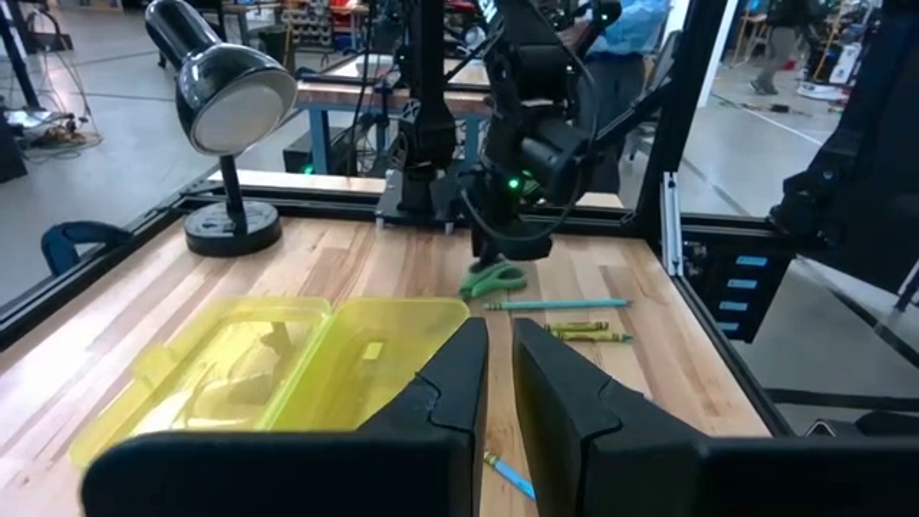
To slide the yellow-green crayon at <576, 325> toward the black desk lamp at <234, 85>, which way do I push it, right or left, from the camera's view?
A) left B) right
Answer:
A
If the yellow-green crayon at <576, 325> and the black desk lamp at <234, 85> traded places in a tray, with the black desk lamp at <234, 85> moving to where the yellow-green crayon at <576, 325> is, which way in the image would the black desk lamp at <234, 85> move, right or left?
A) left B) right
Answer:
B
